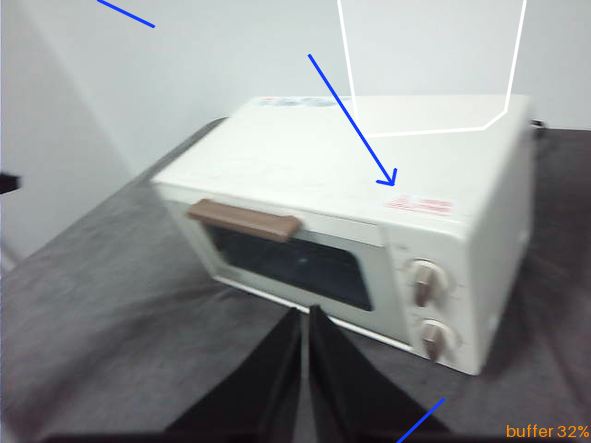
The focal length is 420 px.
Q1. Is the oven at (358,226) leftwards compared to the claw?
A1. No

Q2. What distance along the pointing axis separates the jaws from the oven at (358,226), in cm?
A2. 20.9 cm

